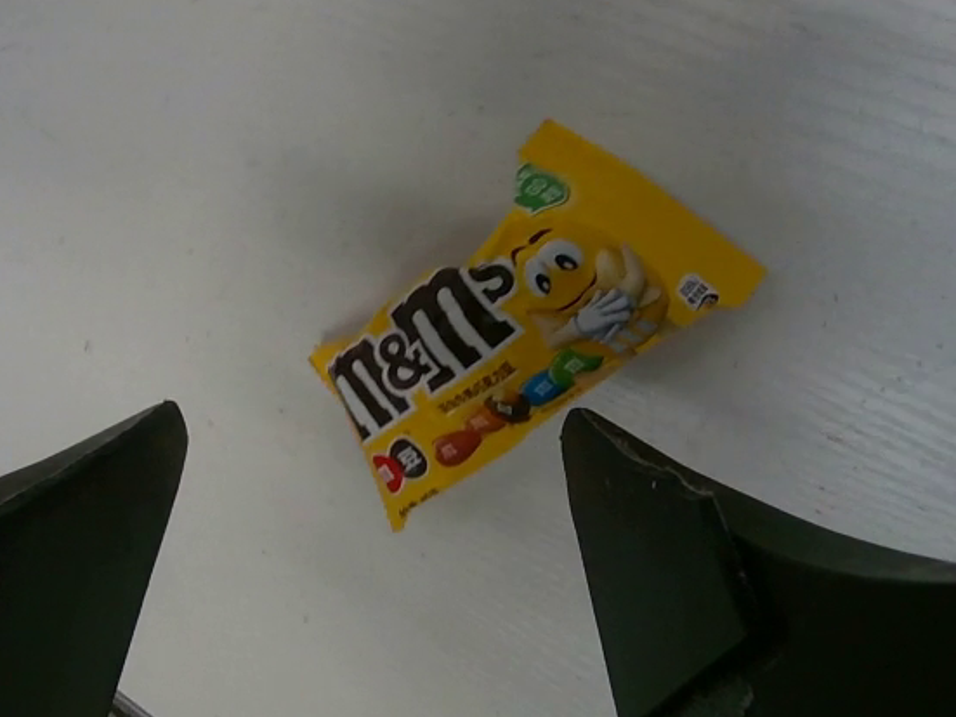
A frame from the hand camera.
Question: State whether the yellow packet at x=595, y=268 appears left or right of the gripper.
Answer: right

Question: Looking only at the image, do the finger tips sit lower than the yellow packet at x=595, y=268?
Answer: yes

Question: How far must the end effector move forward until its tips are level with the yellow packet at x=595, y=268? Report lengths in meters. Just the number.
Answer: 0.029

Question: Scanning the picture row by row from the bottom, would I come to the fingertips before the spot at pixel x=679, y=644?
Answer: no

